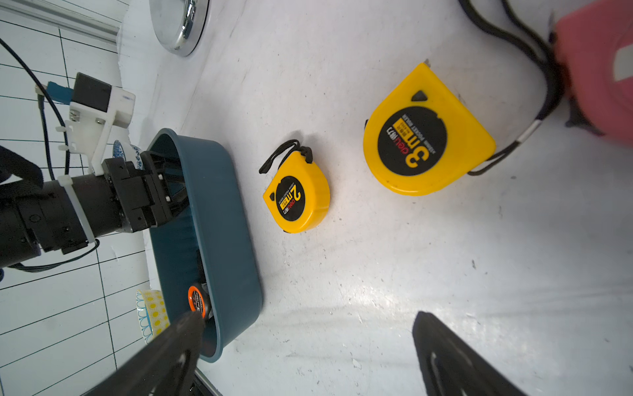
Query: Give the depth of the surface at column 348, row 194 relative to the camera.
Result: ~18cm
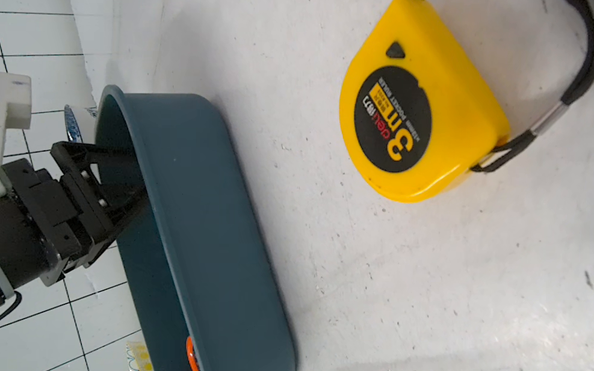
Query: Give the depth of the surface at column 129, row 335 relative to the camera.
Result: ~76cm
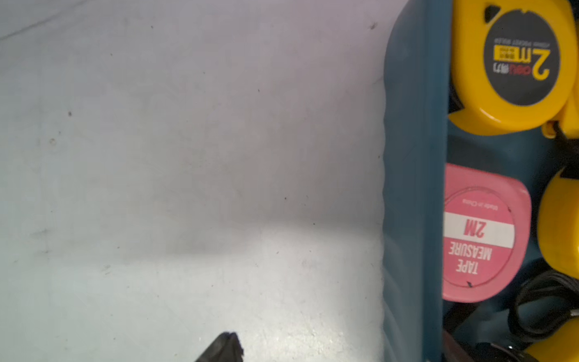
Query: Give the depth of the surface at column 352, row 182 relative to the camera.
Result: ~13cm
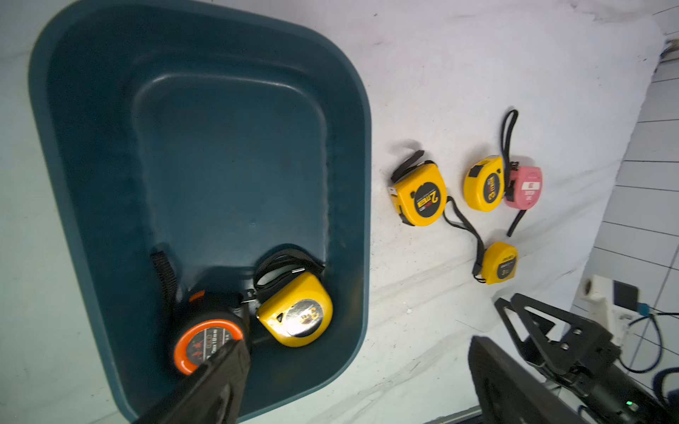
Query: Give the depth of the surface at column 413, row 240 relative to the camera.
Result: ~29cm
